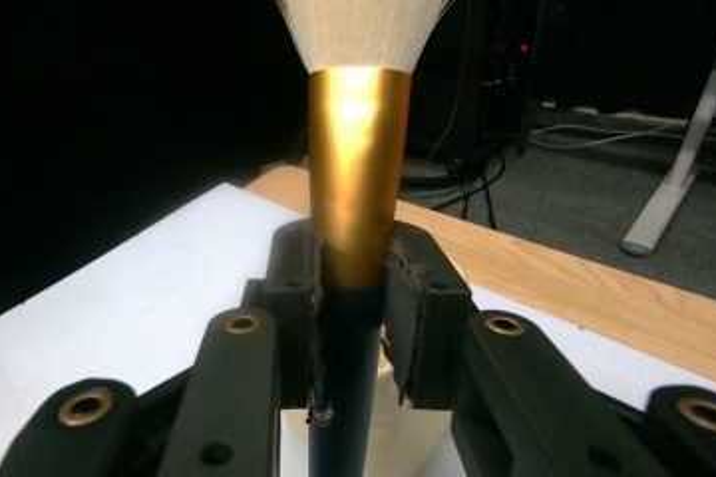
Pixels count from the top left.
> Looking at the gripper camera image, is the gold ferrule narrower than 4cm?
Yes
> From the gold ferrule at (357, 94) to the brush at (360, 36): what is the 3D move in camera-relative left/right, up/down and forward/back? Use cm.
Right by 0.0cm / up by 0.9cm / back by 0.3cm
